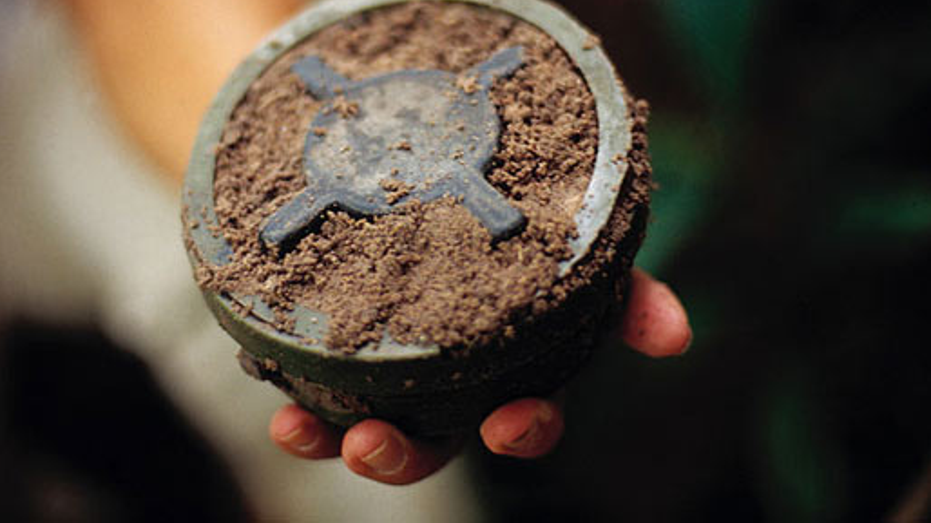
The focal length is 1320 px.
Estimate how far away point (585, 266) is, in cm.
31.7
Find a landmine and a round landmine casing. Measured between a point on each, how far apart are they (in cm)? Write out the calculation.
Landmine: pixel (421, 203), depth ≈ 33.1 cm
Round landmine casing: pixel (339, 185), depth ≈ 33.7 cm
Offset across the image ≈ 2.1 cm
Depth offset = 33.7 - 33.1 = 0.6 cm
Distance = √(offset across the image² + depth offset²) = √(2.1² + 0.6²) = 2.2 cm
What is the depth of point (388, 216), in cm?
33.1
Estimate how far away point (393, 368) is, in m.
0.311
